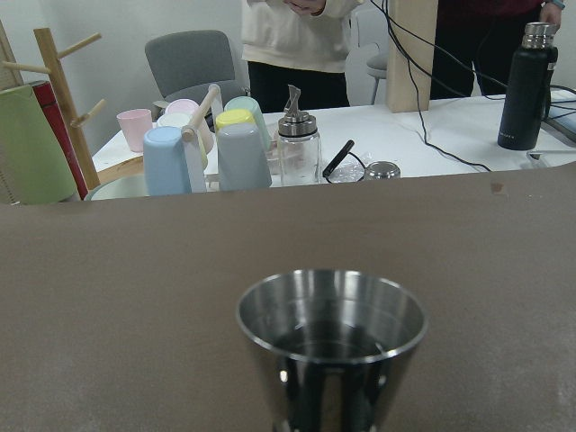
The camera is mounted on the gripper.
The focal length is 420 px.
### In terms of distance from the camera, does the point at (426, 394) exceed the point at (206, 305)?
no

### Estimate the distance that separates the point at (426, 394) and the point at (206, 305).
17.6 centimeters

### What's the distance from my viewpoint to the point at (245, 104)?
64.7 centimeters

